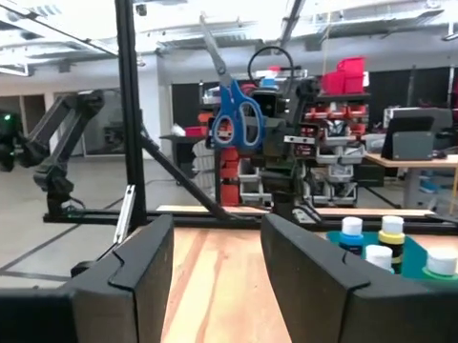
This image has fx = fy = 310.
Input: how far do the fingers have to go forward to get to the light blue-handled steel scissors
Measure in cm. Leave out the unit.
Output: 37.2
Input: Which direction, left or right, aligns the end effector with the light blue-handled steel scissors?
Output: right
